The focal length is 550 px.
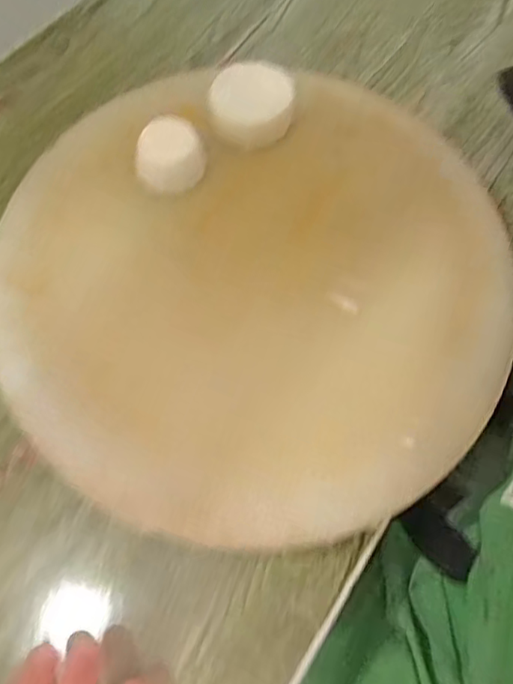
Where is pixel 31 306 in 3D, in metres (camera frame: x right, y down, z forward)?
(-0.164, -0.028, 0.399)

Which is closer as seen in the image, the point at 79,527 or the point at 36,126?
the point at 79,527

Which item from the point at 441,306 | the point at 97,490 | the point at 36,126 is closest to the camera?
the point at 97,490

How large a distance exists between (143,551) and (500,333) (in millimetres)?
294

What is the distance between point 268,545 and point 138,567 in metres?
0.085

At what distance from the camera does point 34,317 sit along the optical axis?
1.302ft

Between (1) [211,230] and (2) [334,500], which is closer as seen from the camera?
(2) [334,500]

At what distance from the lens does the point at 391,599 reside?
44.1 centimetres

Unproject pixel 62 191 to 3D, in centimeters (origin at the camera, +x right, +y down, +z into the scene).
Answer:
(-15.8, -12.3, 43.2)

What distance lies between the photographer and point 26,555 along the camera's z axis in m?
0.388

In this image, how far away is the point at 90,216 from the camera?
42.8cm

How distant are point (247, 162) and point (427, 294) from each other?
0.186 m

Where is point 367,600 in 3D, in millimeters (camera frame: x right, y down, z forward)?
(82, 188, 449)

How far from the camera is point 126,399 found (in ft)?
1.277

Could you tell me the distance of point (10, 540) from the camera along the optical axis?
39.3 centimetres

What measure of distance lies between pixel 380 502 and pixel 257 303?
6.25 inches

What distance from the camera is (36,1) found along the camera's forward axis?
54.1 cm

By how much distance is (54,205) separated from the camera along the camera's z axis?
0.427 m

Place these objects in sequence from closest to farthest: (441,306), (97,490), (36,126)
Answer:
1. (97,490)
2. (441,306)
3. (36,126)

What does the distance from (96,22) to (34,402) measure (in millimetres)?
434

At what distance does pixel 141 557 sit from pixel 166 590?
1.01 inches

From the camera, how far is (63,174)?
43.8 cm

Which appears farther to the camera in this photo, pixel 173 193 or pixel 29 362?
pixel 173 193
